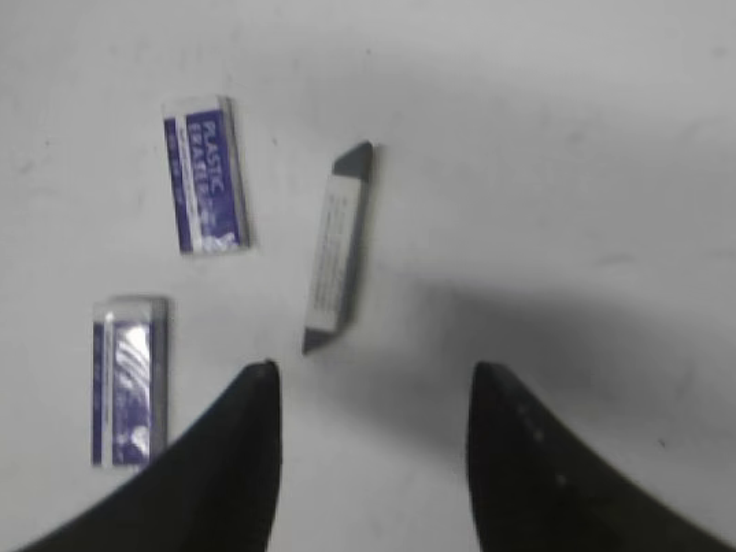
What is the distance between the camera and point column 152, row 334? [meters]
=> around 0.212 meters
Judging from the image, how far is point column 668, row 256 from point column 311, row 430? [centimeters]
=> around 12.0 centimeters
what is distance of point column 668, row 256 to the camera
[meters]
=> around 0.202 meters
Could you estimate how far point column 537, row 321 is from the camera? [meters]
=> around 0.207 meters
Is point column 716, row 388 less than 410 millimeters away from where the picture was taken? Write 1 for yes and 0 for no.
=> 1
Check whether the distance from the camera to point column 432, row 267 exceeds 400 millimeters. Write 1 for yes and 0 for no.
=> 0
